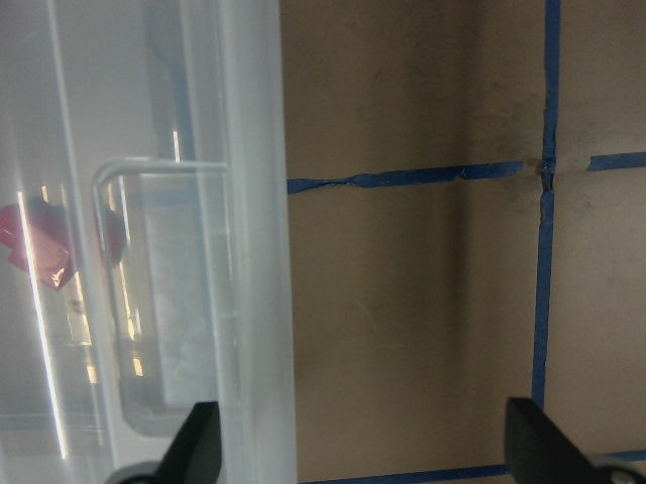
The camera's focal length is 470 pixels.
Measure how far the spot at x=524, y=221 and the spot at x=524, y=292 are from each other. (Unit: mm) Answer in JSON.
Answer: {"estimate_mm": 54}
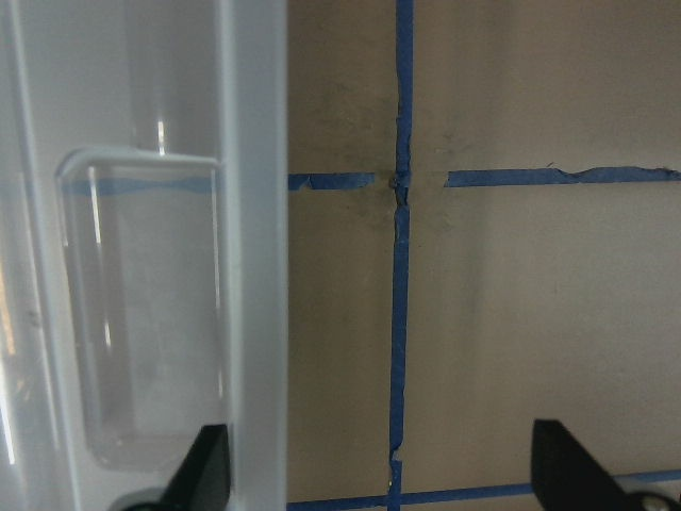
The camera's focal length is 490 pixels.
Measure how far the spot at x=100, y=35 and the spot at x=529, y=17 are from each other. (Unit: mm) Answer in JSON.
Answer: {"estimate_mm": 247}
